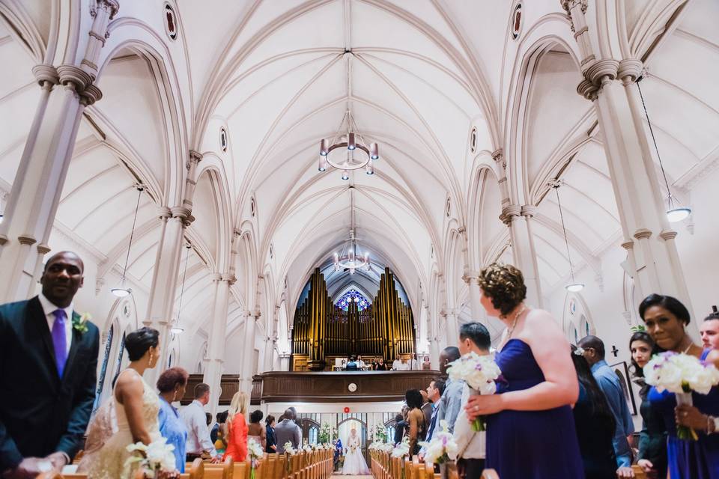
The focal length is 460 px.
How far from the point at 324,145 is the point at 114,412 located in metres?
9.12

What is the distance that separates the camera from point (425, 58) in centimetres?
1080

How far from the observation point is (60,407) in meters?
1.88

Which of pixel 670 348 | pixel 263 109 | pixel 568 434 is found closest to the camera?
pixel 568 434

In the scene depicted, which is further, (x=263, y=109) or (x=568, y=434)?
(x=263, y=109)

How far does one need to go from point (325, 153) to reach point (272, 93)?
2.40 metres

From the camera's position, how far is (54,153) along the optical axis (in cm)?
515

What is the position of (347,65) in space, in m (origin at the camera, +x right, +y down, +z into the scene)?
(-0.33, -4.68, 12.35)

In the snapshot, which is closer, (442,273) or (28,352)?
(28,352)

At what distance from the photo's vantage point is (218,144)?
1115cm

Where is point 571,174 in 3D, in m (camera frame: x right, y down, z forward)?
(5.58, -1.70, 12.06)

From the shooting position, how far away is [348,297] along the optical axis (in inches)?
1079

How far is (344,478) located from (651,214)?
1127cm

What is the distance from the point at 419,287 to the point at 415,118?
11.5 meters

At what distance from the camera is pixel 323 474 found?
35.2 ft

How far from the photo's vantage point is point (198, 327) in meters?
20.8

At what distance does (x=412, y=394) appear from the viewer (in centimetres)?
524

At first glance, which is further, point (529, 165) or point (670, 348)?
point (529, 165)

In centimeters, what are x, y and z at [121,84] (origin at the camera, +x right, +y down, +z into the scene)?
(-444, -289, 858)

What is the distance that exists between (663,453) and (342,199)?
683 inches

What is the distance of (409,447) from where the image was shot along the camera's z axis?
5035 millimetres

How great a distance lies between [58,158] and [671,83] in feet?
32.5

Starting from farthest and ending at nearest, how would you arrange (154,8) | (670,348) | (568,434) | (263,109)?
(263,109) > (154,8) > (670,348) > (568,434)
